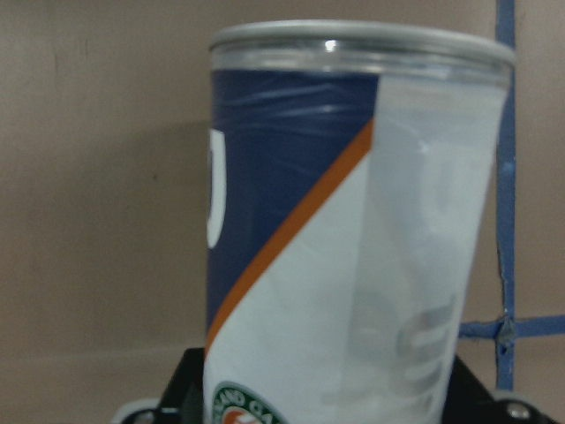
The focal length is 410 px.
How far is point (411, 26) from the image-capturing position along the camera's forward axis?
0.594 ft

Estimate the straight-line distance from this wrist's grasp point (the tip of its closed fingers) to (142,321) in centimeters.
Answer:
7.4

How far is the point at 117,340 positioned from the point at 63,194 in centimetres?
6.4

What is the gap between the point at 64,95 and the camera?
0.533 feet

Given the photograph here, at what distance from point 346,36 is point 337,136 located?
0.031 metres

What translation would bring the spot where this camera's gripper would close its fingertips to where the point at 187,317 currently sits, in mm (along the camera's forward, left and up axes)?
(16, 53, 12)

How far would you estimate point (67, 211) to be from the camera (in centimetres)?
16.6

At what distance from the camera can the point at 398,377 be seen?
116 millimetres

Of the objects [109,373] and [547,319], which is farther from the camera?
[547,319]

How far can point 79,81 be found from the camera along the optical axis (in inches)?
6.41

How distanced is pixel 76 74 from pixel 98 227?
61 mm

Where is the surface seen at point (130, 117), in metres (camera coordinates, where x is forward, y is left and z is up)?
(0.167, 0.063, 0.038)

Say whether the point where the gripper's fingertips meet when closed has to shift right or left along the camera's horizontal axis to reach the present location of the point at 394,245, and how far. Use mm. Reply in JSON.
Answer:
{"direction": "right", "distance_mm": 18}

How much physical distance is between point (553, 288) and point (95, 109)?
0.228m

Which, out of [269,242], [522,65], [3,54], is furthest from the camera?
[522,65]

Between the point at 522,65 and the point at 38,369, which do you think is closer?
the point at 38,369

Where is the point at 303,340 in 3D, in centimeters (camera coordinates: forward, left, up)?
(10.6, -0.5, -3.3)

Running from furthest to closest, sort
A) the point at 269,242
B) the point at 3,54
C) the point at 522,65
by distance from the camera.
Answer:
the point at 522,65, the point at 3,54, the point at 269,242

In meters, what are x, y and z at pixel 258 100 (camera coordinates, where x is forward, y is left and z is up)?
(0.102, 0.007, 0.028)

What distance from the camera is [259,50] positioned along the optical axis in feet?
0.354

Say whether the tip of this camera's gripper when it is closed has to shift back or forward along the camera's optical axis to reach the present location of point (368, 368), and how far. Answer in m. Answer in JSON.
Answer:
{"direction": "back", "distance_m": 0.050}

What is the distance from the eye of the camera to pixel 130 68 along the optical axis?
165 millimetres

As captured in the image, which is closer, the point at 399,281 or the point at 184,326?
the point at 399,281

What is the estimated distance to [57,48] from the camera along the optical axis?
161 millimetres

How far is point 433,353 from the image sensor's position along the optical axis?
124 millimetres

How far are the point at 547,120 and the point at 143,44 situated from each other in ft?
0.616

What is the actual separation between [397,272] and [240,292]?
1.69 inches
